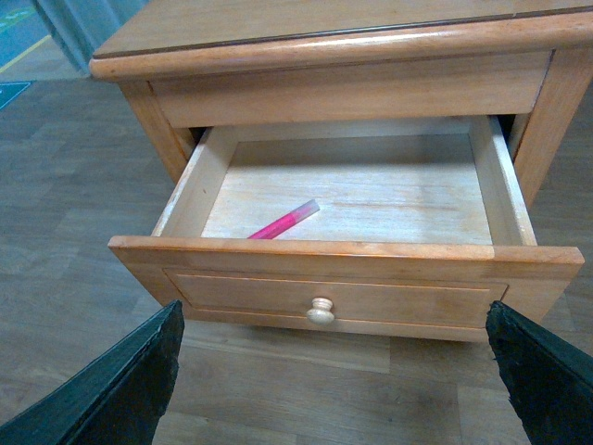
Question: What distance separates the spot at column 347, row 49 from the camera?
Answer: Approx. 31.2 cm

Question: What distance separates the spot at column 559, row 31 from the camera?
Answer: Approx. 27.5 cm

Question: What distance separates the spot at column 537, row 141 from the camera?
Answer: Approx. 36.3 cm

